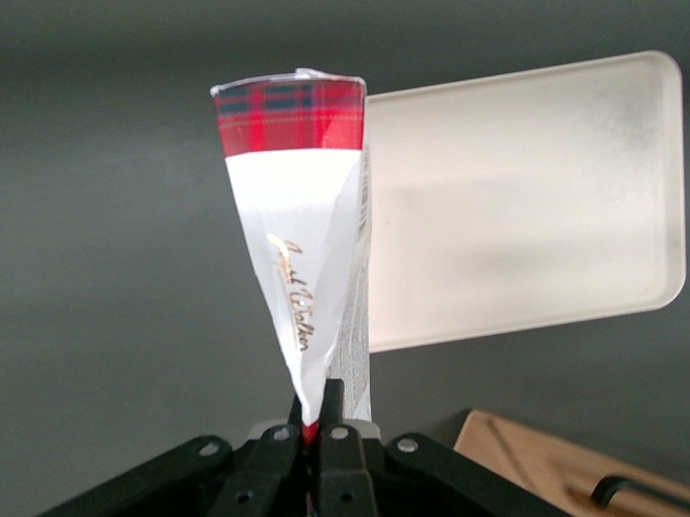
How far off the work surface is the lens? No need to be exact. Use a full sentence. The camera is 18 in above the work surface.
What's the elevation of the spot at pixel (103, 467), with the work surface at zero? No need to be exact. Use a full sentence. The spot at pixel (103, 467) is 0 in above the work surface.
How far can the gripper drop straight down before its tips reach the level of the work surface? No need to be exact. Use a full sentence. The tool tip's height over the work surface is 12 in.
